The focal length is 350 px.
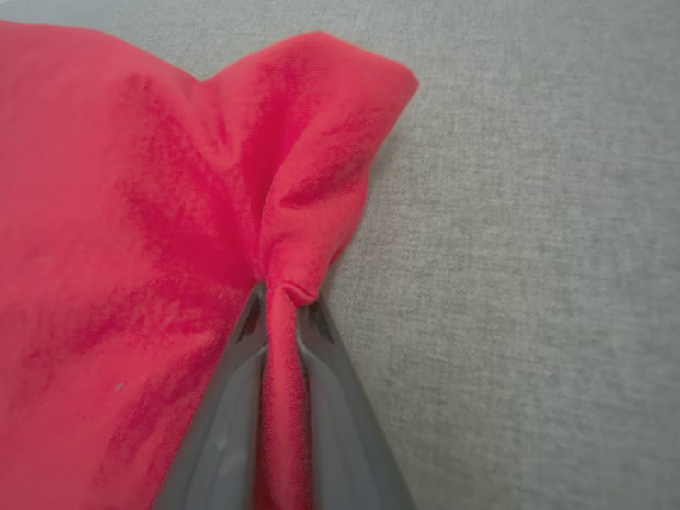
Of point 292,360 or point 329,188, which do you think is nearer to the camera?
point 292,360

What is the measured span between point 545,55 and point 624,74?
0.025 m

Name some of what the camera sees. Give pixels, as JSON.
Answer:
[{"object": "garment", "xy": [55, 248]}]

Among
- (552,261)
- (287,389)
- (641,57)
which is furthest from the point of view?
(641,57)

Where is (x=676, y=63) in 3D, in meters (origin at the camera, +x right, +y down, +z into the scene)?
(0.112, -0.064, 0.127)

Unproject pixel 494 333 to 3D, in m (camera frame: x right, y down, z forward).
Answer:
(0.037, 0.019, 0.087)

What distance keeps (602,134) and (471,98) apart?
4.0cm

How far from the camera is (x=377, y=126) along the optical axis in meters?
0.101

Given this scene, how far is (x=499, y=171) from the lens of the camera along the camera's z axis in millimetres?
110

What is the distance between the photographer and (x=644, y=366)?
0.265 feet

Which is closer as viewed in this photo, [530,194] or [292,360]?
[292,360]

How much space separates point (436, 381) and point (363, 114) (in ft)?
0.236

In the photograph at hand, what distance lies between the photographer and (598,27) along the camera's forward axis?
0.141 m

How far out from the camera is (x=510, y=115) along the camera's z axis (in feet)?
0.397

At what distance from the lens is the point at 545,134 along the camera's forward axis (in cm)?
11.5

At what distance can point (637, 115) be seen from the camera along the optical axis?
0.116 m

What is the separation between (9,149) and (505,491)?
6.86 inches

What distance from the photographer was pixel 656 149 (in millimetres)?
109
